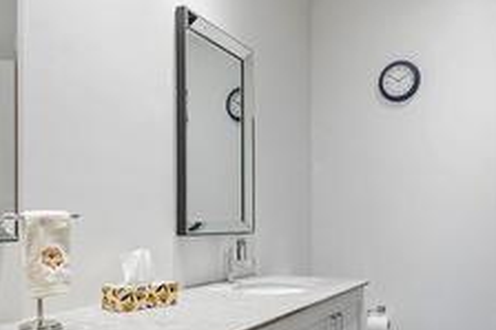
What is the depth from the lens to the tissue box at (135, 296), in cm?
155.8
